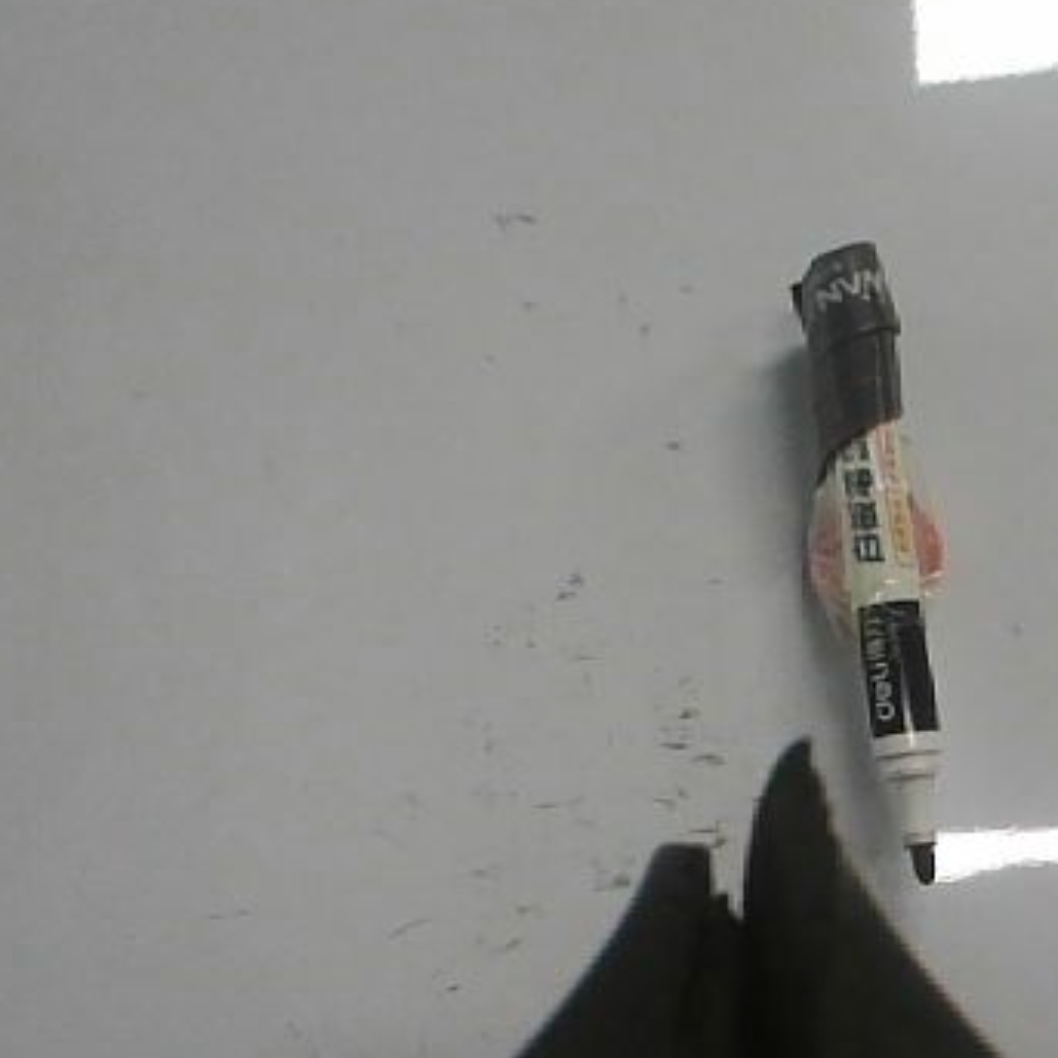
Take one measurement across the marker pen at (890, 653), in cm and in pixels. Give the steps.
True span ≈ 13.7 cm
Opposite edges: (824, 255), (928, 879)
Span in pixels = √((928 − 824)² + (879 − 255)²) = 633 px
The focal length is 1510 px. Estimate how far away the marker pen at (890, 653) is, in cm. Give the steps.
Distance = focal length × true span / span in pixels = 1510 × 13.7 / 633 = 32.7 cm
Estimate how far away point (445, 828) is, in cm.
33.6
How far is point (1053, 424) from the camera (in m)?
0.350
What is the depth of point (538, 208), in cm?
36.7
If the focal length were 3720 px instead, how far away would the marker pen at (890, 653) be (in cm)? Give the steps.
Distance = focal length × true span / span in pixels = 3720 × 13.7 / 633 = 80.5 cm
